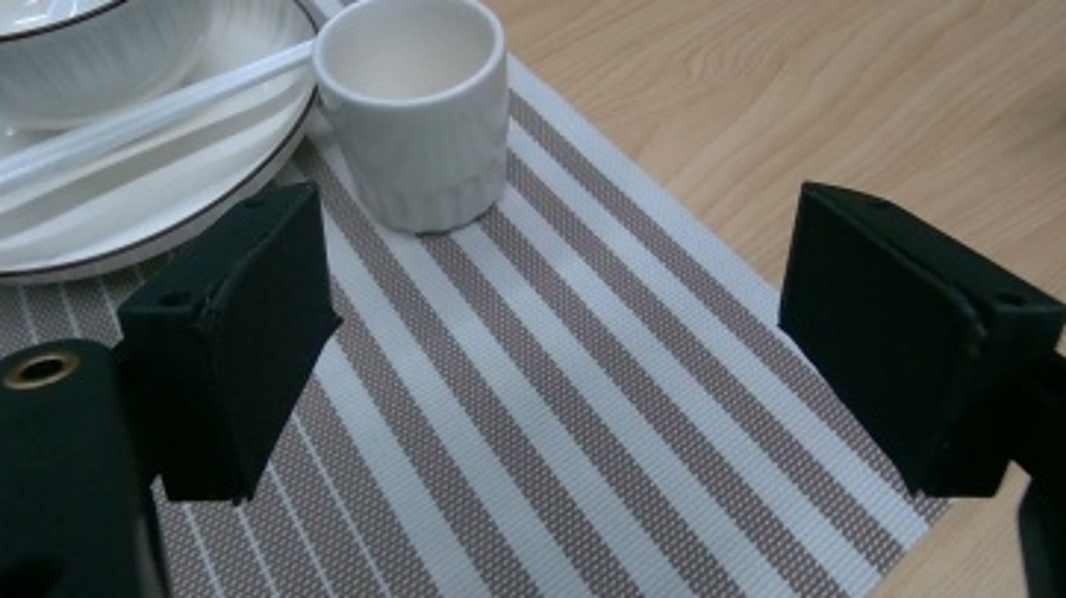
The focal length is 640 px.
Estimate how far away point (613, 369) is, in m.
0.216
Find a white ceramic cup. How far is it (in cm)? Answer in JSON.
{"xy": [410, 45], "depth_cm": 24.0}
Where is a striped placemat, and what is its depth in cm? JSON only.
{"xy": [566, 434], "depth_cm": 20.3}
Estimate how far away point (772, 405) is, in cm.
20.7
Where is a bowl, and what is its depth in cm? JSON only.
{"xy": [42, 75], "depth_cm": 21.4}
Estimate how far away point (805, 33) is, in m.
0.323
